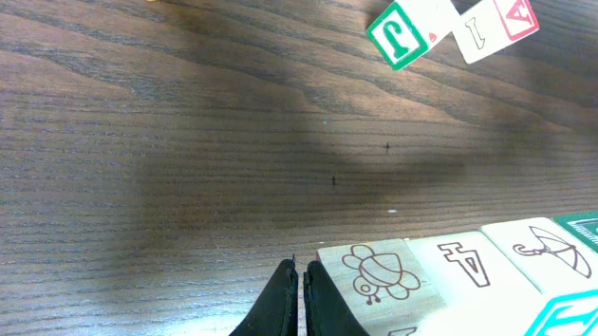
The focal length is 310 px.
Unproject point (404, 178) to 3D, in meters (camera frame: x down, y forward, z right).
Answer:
(0.006, 0.173, 0.060)

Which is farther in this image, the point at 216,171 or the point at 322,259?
the point at 216,171

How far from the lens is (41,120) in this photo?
122 mm

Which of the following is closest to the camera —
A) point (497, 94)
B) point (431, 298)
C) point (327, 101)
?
point (431, 298)

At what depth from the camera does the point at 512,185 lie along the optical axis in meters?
0.199

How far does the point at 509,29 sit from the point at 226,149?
0.552 ft

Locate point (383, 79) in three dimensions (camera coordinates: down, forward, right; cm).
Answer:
(-5.1, 17.5, 4.8)

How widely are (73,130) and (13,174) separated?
0.084ft

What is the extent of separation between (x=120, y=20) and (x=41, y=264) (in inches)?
4.12

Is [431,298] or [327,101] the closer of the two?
[431,298]

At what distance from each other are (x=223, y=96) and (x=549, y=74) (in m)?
0.236

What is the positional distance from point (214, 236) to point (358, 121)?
0.309ft

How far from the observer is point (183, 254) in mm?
133

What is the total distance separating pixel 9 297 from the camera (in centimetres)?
11.3

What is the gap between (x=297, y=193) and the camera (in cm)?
15.2

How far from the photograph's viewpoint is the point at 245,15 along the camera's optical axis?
0.502ft

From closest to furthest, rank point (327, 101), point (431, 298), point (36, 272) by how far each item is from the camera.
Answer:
point (431, 298), point (36, 272), point (327, 101)

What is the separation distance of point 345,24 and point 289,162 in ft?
0.281

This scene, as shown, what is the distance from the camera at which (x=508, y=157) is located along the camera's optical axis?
20.1cm

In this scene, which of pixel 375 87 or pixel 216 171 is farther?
pixel 375 87

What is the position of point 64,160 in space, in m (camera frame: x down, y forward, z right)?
(-0.003, 0.123, -0.094)

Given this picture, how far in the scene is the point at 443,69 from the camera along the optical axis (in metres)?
0.191

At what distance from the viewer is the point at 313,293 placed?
0.234 feet
